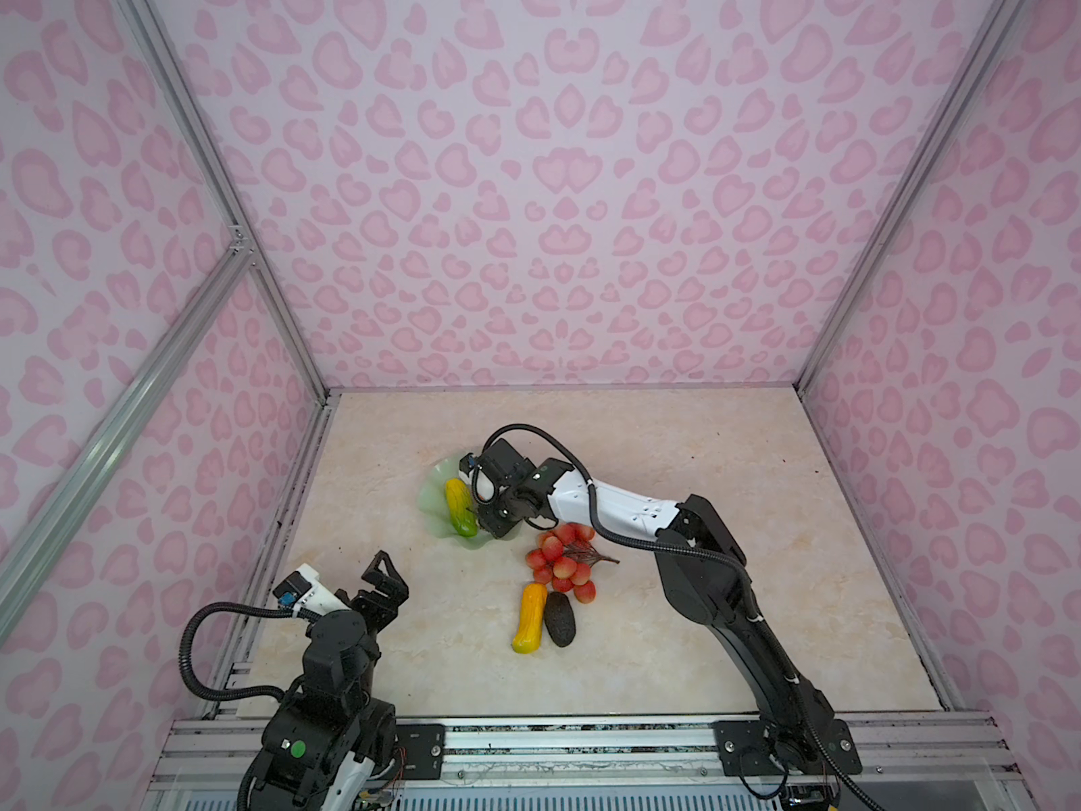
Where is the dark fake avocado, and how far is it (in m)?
(557, 605), 0.868 m
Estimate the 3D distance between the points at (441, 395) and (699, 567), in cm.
82.0
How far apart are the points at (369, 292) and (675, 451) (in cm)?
74.0
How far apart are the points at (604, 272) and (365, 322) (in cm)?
53.3
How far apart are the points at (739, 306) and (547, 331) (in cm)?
42.3
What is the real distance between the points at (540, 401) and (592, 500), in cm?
59.5
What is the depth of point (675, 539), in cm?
56.4
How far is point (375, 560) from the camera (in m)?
0.708
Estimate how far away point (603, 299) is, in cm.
109.1
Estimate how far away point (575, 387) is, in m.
1.256
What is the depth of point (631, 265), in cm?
103.0
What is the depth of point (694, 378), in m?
1.253
